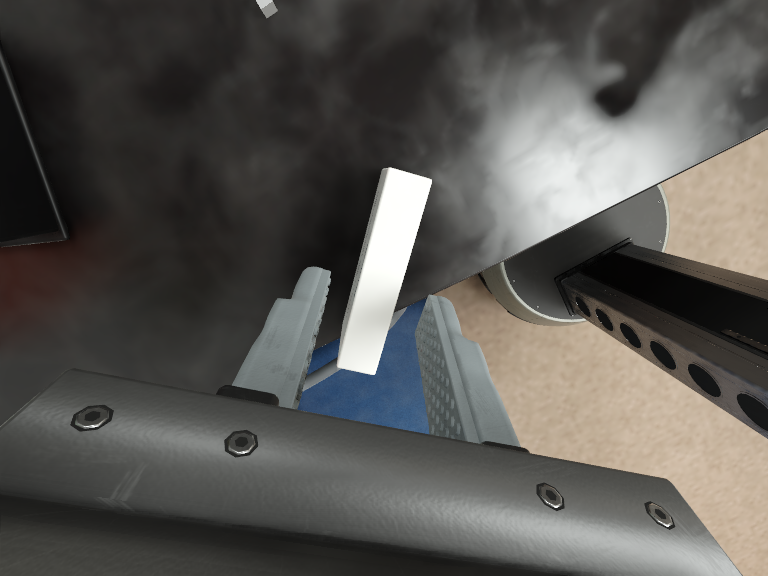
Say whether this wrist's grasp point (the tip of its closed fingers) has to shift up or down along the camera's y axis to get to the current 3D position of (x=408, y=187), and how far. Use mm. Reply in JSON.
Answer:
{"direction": "up", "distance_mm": 45}

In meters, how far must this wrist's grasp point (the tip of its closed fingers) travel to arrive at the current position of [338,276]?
0.059

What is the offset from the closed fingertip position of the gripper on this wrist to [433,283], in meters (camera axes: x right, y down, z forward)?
(0.032, -0.009, 0.058)

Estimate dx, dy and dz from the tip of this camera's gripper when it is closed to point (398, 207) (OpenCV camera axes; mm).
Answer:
(10, -38, -6)

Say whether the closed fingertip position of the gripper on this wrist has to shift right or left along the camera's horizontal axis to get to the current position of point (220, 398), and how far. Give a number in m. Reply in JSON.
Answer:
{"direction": "left", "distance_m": 0.023}

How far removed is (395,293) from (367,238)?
0.097 ft

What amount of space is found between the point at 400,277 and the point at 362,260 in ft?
0.068

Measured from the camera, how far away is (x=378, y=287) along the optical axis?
15.6 centimetres

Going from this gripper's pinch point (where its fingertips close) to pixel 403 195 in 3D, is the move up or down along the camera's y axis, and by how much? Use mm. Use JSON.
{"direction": "up", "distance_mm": 42}

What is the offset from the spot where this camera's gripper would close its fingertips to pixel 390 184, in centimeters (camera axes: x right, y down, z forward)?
(0.6, -4.6, -0.9)

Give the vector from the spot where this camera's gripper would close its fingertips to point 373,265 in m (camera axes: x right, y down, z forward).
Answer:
(-0.001, -0.015, 0.001)

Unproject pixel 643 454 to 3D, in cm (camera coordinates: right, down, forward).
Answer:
(110.5, 70.9, 157.7)

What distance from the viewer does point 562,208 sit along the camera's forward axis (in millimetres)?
202

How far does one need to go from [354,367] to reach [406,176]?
0.085 meters

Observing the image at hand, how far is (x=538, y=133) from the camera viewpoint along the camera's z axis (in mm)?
190

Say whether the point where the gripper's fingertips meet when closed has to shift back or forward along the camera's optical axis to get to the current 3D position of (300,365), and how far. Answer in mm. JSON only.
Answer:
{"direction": "back", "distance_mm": 60}

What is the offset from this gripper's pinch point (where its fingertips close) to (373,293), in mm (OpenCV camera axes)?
(-1, -4, 4)

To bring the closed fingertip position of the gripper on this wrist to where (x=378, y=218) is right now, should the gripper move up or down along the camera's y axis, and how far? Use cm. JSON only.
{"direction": "up", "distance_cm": 3.4}

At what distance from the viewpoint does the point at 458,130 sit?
18.7 cm

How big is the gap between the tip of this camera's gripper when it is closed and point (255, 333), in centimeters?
9.5
